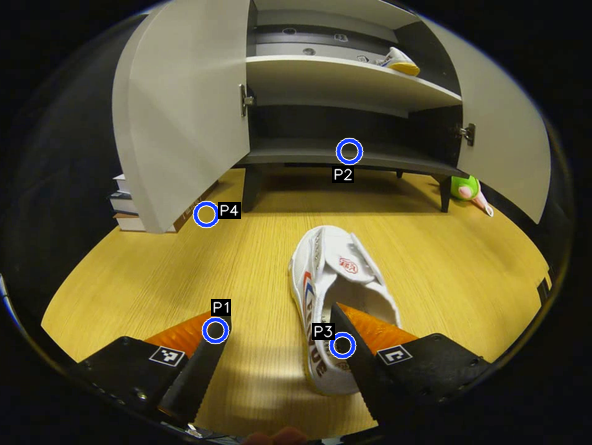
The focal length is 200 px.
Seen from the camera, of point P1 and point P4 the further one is point P4.
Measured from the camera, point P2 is 31.6 cm away.
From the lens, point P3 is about 10.4 cm away.
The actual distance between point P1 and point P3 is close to 8.5 cm.
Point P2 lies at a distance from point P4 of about 29.6 cm.
